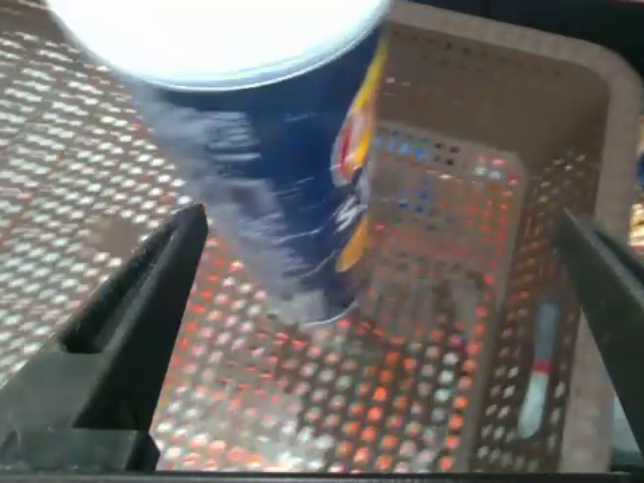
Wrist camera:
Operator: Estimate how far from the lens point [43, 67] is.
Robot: 34.3 centimetres
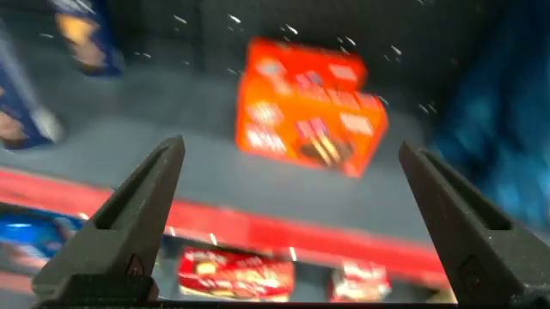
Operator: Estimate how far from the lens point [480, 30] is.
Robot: 43.6 centimetres
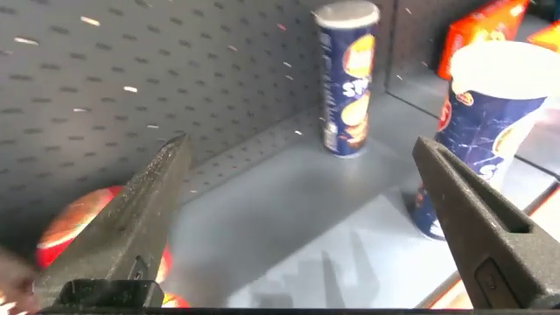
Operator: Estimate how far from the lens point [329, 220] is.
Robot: 37.3 centimetres
